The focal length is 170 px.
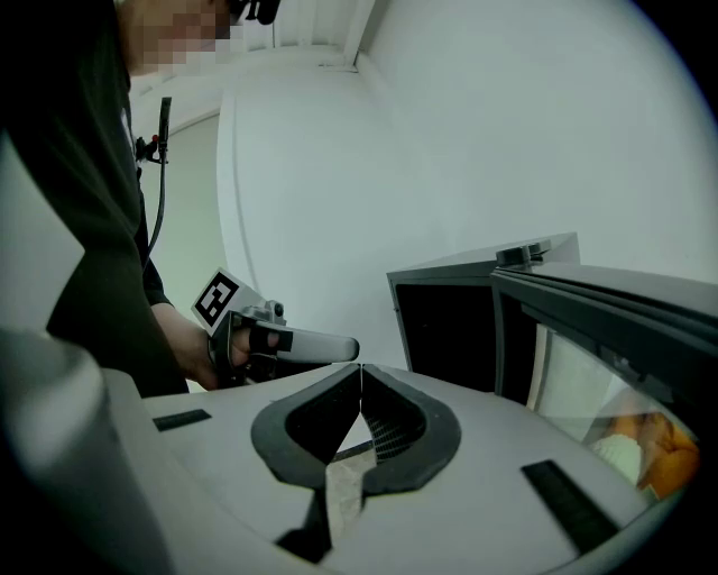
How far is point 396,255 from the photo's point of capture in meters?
0.82

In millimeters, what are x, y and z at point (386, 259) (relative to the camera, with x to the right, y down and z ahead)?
(120, -115, 813)

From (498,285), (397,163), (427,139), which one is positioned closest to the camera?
(498,285)

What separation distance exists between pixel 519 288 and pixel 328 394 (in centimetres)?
13.9

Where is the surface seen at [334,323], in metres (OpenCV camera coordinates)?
(-0.124, 0.187, 0.762)

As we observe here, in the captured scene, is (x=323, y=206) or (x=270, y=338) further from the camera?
(x=323, y=206)

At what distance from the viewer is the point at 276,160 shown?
2.253 ft

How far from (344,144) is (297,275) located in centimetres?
74.3

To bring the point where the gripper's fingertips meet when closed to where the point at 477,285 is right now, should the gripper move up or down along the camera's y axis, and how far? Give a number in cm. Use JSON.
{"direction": "up", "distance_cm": 5.0}

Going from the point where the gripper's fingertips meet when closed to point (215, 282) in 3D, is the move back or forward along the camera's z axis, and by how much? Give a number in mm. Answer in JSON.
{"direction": "forward", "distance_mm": 50}

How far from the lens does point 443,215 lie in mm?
818

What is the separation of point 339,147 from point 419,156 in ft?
1.47

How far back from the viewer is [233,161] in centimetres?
63.4

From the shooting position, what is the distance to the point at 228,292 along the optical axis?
14.8cm

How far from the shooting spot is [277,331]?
0.14 m

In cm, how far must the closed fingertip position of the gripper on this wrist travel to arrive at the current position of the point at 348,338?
5.0

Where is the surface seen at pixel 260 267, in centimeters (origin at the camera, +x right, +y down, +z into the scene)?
(-45.0, -7.0, 68.7)

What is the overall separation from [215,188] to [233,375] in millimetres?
1024

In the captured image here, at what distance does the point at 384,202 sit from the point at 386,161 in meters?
0.27

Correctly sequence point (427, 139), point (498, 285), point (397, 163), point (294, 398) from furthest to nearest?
point (397, 163) > point (427, 139) > point (498, 285) > point (294, 398)

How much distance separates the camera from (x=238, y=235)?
658 millimetres

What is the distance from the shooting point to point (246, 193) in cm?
66.1

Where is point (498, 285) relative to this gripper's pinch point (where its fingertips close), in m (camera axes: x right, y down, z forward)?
(0.127, -0.051, 0.018)

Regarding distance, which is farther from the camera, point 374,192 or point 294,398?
point 374,192

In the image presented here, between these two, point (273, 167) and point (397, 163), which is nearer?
point (273, 167)

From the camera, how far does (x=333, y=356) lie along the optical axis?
0.484 ft

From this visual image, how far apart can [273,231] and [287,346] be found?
2.324 ft
